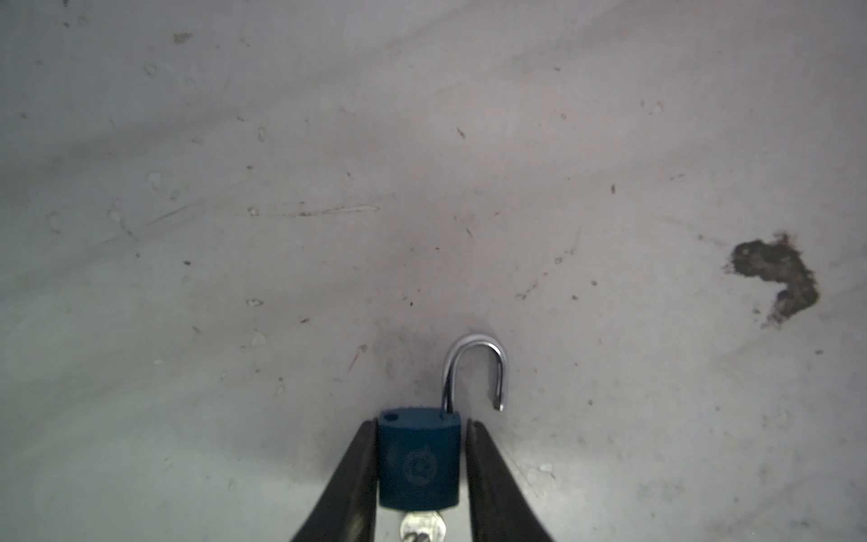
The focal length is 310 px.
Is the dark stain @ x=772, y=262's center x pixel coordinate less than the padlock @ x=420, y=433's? no
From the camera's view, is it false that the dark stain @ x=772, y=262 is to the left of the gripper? yes
